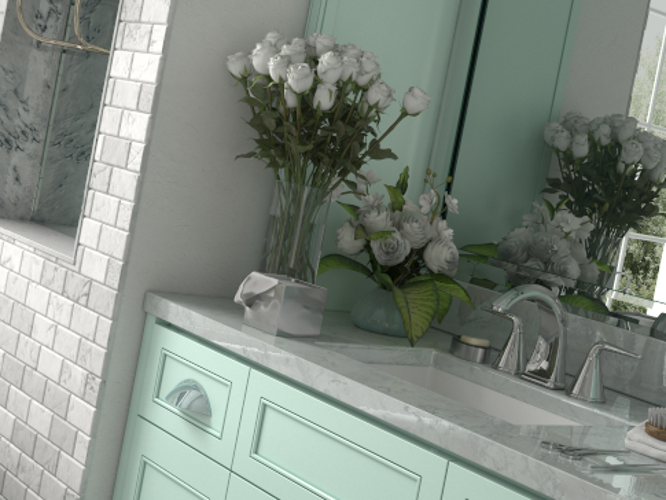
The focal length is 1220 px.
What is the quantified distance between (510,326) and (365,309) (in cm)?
35

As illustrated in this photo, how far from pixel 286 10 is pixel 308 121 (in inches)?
16.0

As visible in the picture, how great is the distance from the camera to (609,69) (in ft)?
8.89

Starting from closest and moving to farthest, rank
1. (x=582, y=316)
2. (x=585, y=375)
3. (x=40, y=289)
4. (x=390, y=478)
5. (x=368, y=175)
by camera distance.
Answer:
(x=390, y=478)
(x=585, y=375)
(x=582, y=316)
(x=368, y=175)
(x=40, y=289)

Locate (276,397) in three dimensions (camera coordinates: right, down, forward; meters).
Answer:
(-0.11, 0.28, 2.36)

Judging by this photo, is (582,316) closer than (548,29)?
Yes

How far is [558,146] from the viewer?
2.81 m

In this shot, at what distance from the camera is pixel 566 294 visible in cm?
273

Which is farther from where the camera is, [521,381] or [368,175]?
[368,175]

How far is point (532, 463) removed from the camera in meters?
1.82

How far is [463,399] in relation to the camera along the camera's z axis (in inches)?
104

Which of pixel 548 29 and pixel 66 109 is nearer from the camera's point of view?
pixel 548 29

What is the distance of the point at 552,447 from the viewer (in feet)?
6.22

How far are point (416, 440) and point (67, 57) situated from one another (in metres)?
1.91

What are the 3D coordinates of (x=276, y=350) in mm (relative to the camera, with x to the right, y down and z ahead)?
(-107, 194, 2367)

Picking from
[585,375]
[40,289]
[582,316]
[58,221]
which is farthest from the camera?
[58,221]

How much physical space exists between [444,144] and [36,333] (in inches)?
44.1

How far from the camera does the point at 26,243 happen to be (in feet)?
10.3

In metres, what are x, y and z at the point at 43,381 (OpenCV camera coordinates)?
(-0.70, 0.31, 3.00)

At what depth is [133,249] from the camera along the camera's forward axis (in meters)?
2.76

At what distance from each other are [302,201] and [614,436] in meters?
0.90

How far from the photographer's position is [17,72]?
349 centimetres

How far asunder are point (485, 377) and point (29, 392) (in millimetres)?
1164
